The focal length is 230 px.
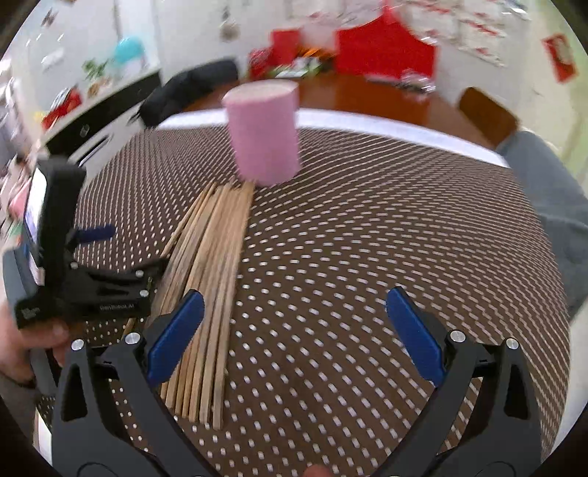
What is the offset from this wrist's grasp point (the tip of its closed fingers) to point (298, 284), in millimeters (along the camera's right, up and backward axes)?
(2, -11, -53)

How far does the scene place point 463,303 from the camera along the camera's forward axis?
151mm

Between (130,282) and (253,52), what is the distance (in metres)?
0.896

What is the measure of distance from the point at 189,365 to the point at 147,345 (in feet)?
0.326

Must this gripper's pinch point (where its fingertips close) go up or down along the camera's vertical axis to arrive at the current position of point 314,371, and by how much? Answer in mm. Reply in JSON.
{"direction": "down", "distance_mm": 65}

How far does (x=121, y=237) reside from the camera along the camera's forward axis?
22.3 centimetres

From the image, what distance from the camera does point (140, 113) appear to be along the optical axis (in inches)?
21.30

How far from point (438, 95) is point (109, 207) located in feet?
3.352

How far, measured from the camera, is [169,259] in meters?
0.200

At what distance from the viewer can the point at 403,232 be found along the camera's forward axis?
8.29 inches

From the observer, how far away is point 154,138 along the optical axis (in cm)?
39.9

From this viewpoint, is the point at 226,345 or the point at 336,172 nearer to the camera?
the point at 226,345

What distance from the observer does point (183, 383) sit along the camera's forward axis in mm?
123

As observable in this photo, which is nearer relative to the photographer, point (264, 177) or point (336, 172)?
point (264, 177)

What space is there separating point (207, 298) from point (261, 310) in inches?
1.89

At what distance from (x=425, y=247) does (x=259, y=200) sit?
18.4 centimetres

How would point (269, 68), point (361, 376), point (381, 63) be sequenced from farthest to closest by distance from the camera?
point (269, 68) > point (381, 63) > point (361, 376)

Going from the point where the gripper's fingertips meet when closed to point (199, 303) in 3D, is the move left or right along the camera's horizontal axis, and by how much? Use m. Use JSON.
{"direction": "left", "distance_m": 0.048}

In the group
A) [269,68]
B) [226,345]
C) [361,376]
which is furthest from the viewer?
[269,68]

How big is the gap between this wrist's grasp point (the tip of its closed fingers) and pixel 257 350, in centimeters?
6.6

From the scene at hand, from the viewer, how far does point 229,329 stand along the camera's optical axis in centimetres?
15.8

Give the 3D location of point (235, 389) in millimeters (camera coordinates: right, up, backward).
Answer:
(-43, -115, -126)

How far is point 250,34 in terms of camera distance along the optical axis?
2.704ft

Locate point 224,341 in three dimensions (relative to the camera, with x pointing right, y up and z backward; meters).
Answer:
(-0.053, -0.087, -0.149)

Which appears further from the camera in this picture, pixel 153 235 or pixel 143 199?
pixel 143 199

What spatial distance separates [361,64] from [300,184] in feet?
2.553

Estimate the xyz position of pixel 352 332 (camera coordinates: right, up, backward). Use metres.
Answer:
(0.043, -0.079, -0.151)
